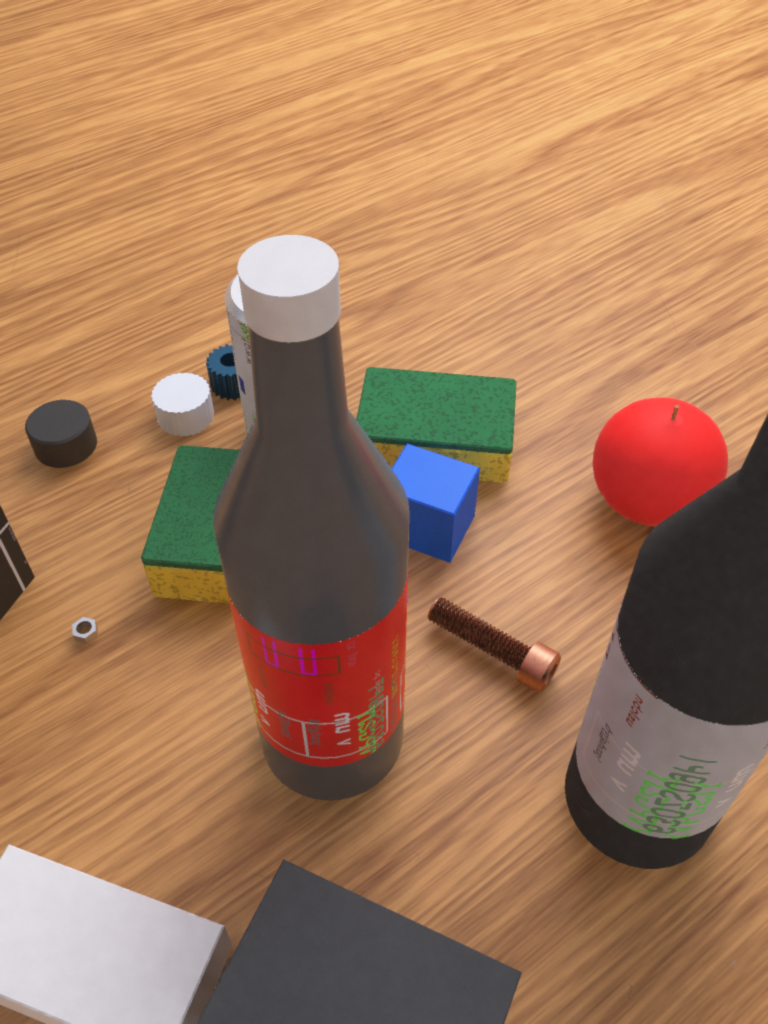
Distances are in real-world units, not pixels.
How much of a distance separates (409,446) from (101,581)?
20.2cm

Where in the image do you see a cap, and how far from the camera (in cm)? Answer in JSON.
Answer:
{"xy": [183, 404], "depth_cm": 64.8}

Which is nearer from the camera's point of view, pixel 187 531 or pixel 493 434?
pixel 187 531

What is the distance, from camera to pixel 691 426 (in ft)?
1.851

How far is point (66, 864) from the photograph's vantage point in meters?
0.476

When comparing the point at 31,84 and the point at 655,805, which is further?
the point at 31,84

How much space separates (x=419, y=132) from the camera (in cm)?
91.1

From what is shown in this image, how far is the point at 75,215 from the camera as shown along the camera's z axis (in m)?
0.826

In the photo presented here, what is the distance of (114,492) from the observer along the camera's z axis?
0.629 meters

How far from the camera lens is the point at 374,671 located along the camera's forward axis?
0.413 meters

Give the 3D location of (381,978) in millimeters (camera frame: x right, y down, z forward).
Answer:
(-1, 174, 362)

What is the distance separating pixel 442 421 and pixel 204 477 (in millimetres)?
155

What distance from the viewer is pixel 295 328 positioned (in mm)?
288

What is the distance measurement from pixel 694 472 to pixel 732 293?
0.266 metres

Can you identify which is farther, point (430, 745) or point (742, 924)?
point (430, 745)

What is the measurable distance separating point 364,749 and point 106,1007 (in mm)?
153

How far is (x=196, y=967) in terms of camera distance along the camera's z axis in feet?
1.365

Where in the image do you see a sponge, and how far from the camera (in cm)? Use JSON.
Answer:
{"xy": [441, 416], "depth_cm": 62.4}

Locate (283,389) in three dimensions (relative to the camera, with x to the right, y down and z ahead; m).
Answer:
(-0.032, -0.039, 0.307)
